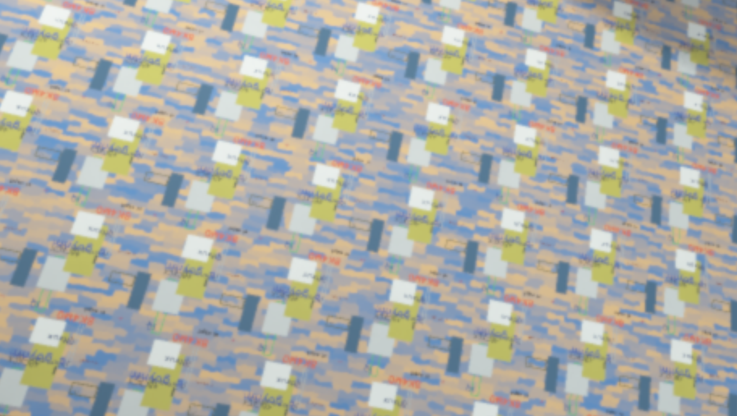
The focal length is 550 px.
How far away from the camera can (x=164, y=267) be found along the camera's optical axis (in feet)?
3.436

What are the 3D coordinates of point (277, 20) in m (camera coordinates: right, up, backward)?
(-0.192, 0.399, -1.225)

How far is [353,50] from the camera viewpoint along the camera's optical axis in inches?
47.94

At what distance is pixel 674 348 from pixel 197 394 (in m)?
0.936

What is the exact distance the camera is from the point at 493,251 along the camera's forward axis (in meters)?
1.103

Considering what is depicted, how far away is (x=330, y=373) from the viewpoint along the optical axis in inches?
39.72

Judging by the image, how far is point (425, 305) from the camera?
106.0 centimetres

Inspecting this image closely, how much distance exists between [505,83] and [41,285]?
3.265ft

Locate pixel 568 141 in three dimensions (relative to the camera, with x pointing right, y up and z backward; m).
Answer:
(0.444, 0.147, -1.193)

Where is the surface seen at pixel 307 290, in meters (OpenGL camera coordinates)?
(-0.113, -0.158, -1.053)

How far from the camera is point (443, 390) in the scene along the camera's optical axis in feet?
3.321

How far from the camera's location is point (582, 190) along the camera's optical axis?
3.807 ft

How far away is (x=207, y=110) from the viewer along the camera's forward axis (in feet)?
3.769

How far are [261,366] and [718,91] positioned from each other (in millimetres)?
1212

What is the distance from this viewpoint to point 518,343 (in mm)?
1049
